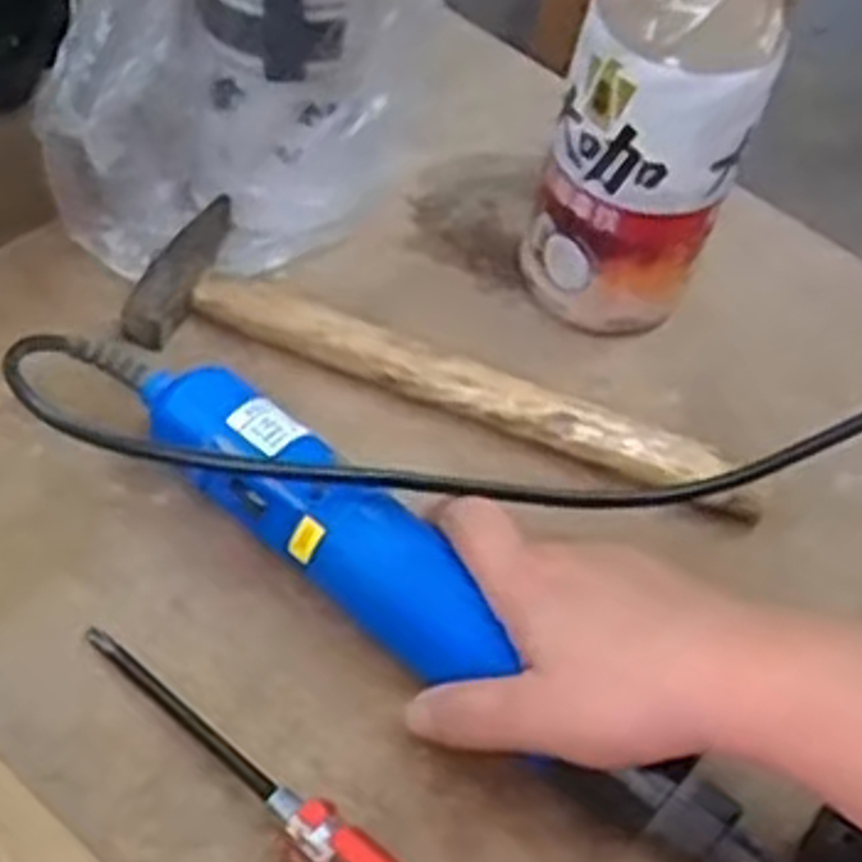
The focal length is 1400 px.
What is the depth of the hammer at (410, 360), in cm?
53.4
